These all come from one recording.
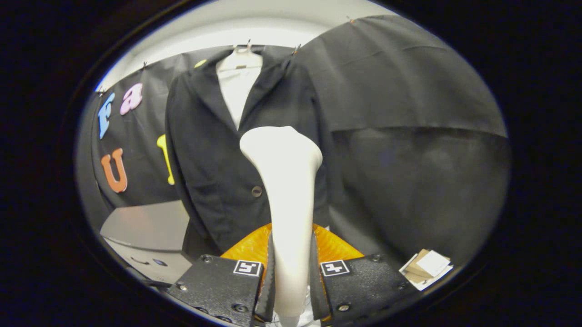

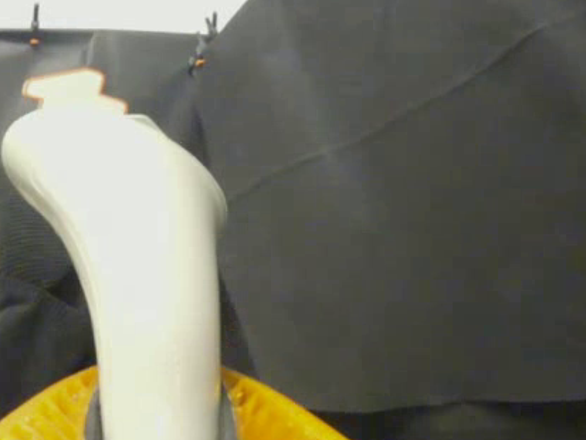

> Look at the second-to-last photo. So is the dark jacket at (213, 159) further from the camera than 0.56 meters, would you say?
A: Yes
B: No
B: No
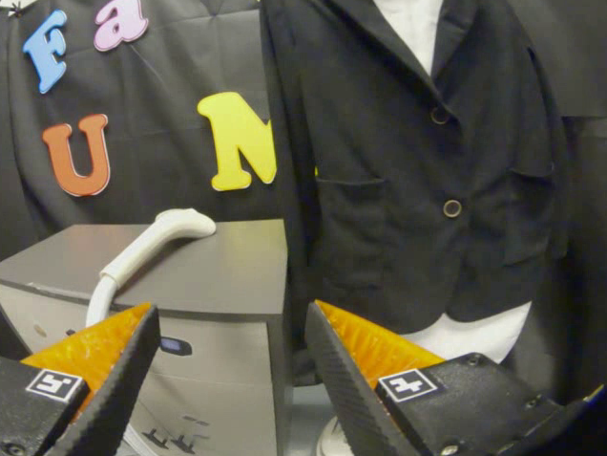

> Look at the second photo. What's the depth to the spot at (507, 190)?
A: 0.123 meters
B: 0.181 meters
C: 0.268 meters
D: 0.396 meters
D: 0.396 meters
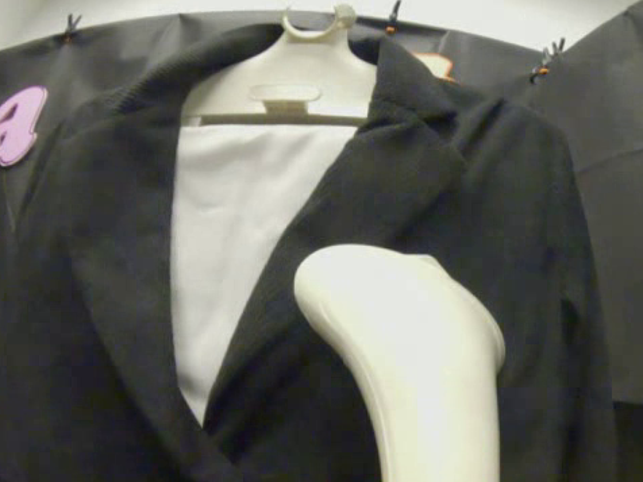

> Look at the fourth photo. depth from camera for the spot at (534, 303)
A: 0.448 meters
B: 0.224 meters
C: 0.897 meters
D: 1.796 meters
B: 0.224 meters
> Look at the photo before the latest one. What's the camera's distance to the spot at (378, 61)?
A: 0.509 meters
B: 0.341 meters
B: 0.341 meters
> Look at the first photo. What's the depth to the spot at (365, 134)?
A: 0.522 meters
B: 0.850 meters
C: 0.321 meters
A: 0.522 meters
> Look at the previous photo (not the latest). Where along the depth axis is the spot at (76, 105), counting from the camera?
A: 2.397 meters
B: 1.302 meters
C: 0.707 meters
C: 0.707 meters
